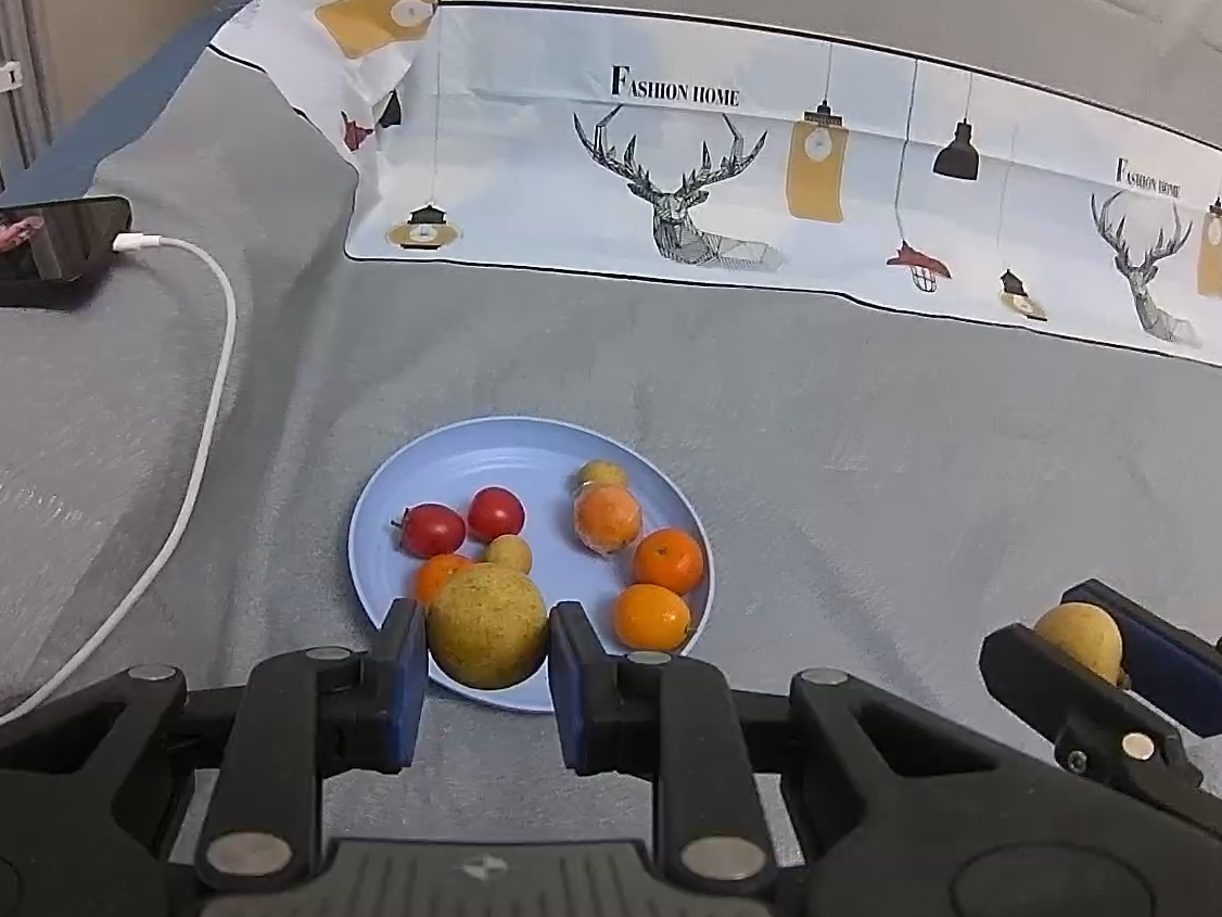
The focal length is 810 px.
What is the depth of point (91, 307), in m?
0.33
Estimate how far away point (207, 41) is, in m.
0.55
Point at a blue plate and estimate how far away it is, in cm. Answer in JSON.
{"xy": [523, 456], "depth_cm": 49.4}
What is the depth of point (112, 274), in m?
0.34
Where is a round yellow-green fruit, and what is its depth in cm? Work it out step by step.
Pixel: (487, 618)
Edge pixels: (486, 565), (486, 688)
Apparent size = 688 - 565 = 123 px
True size ~ 2.2 cm
Distance from the camera = focal length * true size / apparent size = 810 * 2.2 / 123 = 14.5 cm
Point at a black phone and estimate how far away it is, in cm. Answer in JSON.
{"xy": [28, 255], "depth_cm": 32.4}
